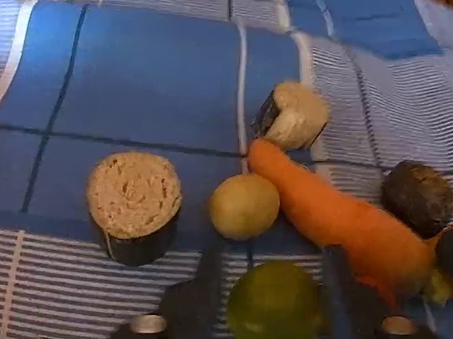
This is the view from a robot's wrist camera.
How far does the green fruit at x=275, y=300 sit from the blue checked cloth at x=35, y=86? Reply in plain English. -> Straight line: 16.0 centimeters.
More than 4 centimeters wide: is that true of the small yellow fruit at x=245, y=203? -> no
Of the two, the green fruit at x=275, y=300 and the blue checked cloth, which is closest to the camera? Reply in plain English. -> The green fruit.
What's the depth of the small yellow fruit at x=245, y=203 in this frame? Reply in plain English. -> I'd say 14.0 centimeters.
